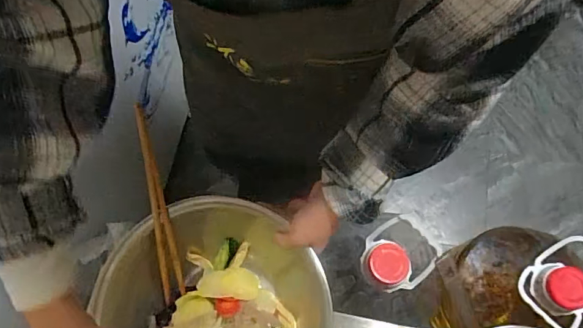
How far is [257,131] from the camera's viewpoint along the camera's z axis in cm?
75.3

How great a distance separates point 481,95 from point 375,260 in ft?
1.406

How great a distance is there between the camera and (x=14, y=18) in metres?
0.314

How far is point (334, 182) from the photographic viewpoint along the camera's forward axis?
0.477m

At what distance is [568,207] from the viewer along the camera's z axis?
1220 mm

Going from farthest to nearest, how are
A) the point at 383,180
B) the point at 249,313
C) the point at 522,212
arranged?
1. the point at 522,212
2. the point at 249,313
3. the point at 383,180

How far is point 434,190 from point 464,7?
1.102 metres

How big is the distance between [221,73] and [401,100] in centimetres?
37.2

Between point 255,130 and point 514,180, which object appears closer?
point 255,130

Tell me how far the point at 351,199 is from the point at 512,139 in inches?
40.69

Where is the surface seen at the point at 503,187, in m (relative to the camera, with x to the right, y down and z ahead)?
(0.623, 0.069, 1.276)

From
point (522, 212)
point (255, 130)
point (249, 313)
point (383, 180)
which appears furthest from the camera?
point (522, 212)

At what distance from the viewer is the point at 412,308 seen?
2.734ft

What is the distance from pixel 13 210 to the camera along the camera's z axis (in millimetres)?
353

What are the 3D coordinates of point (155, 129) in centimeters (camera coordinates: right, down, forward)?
(-36.4, -9.3, 118.7)

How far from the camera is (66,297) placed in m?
0.376

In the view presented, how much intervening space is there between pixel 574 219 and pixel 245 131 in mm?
997

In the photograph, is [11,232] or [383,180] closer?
[11,232]

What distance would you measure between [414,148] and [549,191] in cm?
101.2

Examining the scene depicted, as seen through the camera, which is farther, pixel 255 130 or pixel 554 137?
pixel 554 137

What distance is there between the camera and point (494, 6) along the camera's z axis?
0.245 m

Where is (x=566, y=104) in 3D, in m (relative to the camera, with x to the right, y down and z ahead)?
(0.833, -0.181, 1.311)

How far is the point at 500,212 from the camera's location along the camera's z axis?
4.102ft
